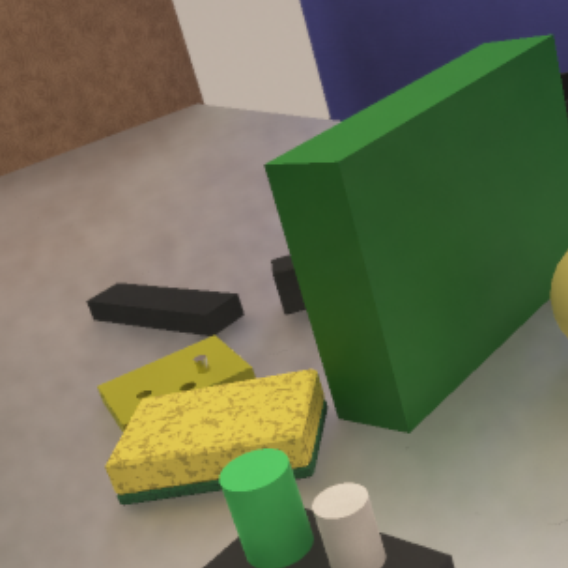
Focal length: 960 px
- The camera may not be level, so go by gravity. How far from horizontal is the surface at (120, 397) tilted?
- 1°
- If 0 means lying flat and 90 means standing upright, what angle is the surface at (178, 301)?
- 1°
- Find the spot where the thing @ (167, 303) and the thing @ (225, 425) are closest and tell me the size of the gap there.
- 12 centimeters
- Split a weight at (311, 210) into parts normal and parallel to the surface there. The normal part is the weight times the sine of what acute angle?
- 0°
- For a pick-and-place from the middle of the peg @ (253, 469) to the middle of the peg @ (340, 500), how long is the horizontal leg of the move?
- 4 centimeters
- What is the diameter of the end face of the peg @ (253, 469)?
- 3 centimeters
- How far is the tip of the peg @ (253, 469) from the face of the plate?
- 4 centimeters
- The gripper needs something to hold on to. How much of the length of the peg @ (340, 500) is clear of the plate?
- 3 centimeters
